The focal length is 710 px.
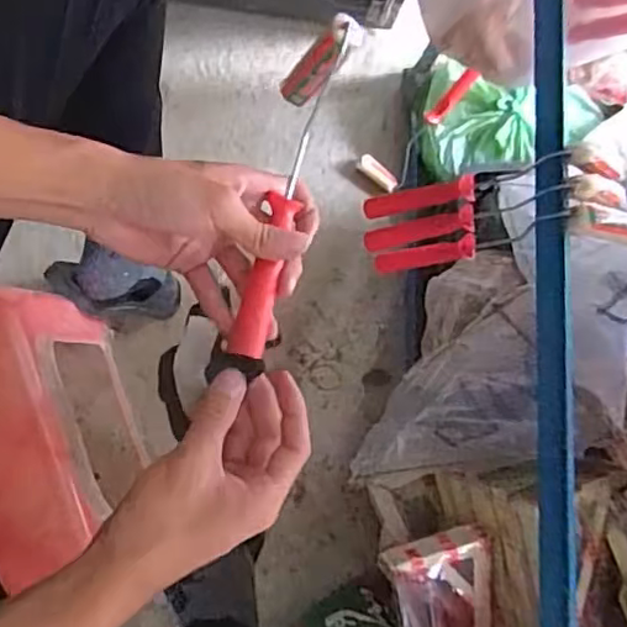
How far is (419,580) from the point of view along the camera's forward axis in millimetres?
807

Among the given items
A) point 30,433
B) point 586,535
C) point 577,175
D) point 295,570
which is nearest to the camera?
point 30,433

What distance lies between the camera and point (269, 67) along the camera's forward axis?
103.9 centimetres

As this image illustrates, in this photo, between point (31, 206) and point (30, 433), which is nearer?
point (31, 206)

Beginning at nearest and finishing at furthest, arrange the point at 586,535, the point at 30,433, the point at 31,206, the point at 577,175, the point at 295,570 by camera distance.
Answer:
the point at 31,206
the point at 30,433
the point at 577,175
the point at 586,535
the point at 295,570

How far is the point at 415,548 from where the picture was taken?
821 millimetres

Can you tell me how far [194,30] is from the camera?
1.046 m

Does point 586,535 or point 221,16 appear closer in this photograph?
point 586,535

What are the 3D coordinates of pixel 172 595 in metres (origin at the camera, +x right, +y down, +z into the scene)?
(-0.147, 0.284, 0.711)

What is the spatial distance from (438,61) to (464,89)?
0.093 metres

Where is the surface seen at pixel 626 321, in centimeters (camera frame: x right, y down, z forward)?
(27.1, 0.6, 68.9)

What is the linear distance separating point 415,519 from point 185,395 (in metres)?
0.594

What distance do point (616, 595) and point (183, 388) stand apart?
0.630 meters

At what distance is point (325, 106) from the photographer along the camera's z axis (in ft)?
3.513

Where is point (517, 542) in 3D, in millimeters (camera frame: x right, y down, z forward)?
(207, 241, 803)

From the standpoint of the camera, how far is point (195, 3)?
3.405 ft

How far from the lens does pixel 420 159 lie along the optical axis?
1.026 meters

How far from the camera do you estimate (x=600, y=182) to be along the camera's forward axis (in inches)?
23.18

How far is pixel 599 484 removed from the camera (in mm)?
822

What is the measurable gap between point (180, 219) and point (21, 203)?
3.67 inches

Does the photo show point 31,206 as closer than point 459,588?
Yes

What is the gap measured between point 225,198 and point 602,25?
0.469m

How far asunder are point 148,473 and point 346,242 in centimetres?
66.7
